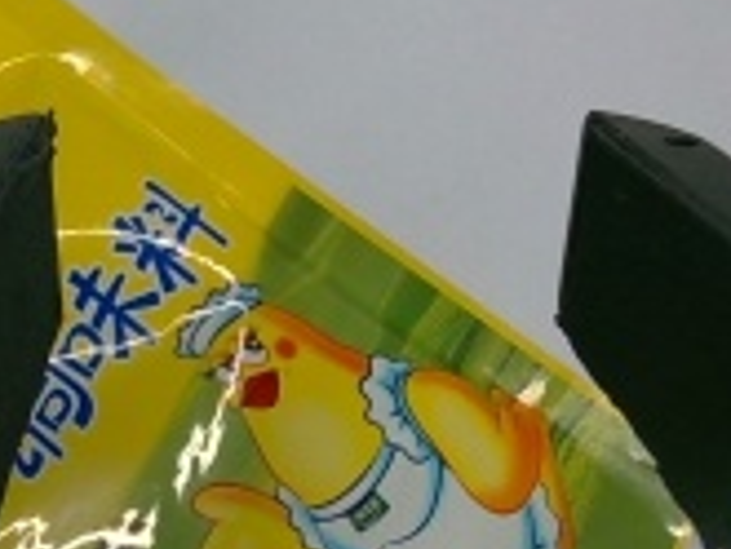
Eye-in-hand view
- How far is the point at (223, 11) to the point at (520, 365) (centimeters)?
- 10.2 cm
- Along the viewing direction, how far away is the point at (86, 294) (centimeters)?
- 17.1 cm
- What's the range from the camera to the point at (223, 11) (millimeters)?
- 215 mm
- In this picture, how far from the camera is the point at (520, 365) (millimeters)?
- 196 mm
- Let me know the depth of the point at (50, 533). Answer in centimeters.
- 15.4 cm
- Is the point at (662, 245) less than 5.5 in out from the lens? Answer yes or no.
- yes
